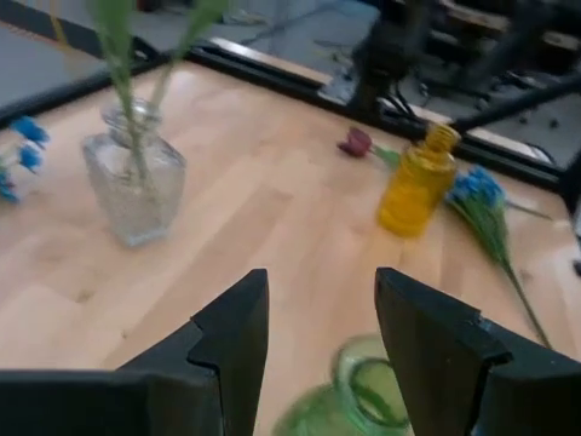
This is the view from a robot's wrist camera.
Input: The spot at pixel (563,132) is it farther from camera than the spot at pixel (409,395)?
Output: yes
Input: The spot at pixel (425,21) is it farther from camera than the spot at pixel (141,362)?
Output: yes
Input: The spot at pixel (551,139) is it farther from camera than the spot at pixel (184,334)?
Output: yes
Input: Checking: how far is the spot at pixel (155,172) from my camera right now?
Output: 327mm
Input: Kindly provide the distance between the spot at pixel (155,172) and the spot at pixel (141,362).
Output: 289mm
